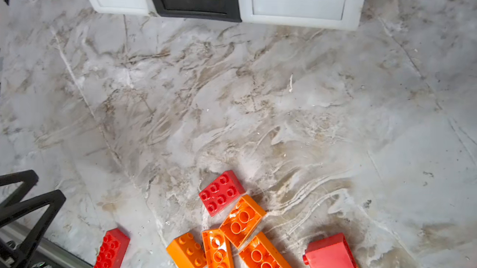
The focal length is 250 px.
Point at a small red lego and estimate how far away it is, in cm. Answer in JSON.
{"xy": [226, 189], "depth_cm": 29.3}
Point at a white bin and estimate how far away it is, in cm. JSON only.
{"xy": [304, 8], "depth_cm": 23.7}
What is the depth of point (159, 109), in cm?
35.5
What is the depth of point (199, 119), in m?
0.329
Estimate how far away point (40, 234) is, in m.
0.251
